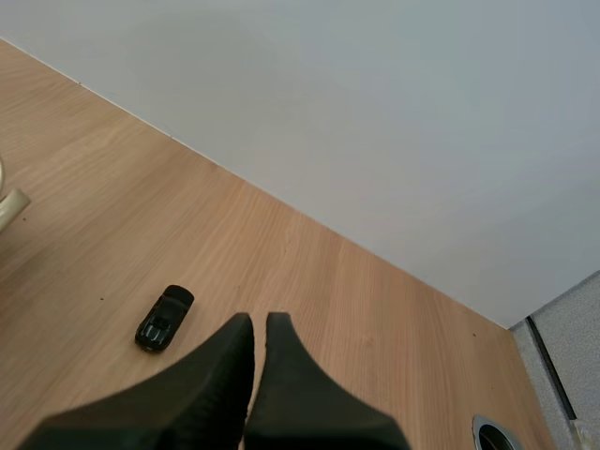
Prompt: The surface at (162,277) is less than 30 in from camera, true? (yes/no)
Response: Yes.

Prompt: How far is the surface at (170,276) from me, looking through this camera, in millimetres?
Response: Depth: 351 mm.

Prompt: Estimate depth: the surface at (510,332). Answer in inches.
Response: It's 23.2 in away.

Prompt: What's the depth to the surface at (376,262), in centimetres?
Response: I'd say 54.0 cm.

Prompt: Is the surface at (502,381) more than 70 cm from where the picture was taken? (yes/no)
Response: No.

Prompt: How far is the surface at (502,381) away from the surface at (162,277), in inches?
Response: I get 18.2 in.

